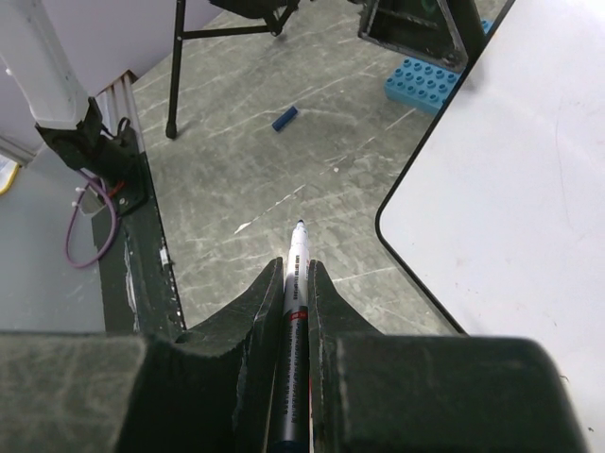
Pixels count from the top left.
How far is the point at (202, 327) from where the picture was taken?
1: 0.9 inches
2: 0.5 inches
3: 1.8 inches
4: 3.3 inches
4

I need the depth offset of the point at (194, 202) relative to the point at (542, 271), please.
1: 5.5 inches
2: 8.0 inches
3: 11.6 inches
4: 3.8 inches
3

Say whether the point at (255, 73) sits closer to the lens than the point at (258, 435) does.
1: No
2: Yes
1

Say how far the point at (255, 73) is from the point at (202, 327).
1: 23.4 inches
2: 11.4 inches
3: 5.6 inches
1

